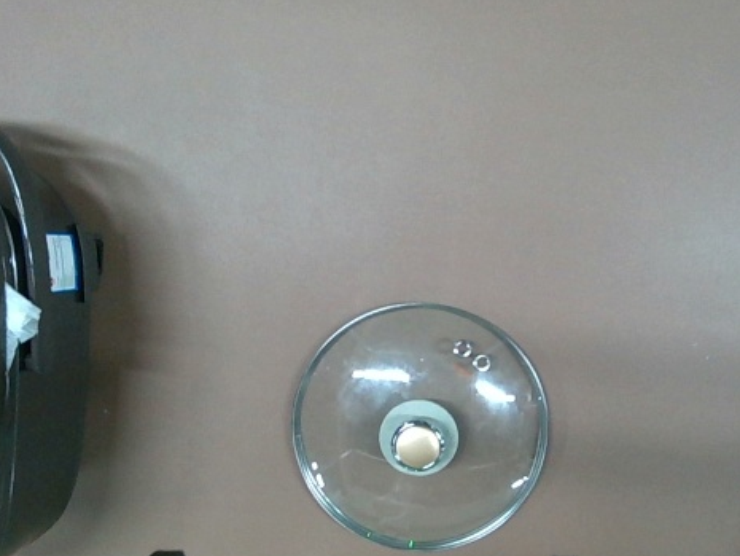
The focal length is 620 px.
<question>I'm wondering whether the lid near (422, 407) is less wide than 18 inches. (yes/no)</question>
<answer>Yes.</answer>
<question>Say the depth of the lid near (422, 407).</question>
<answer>~21.9 inches.</answer>
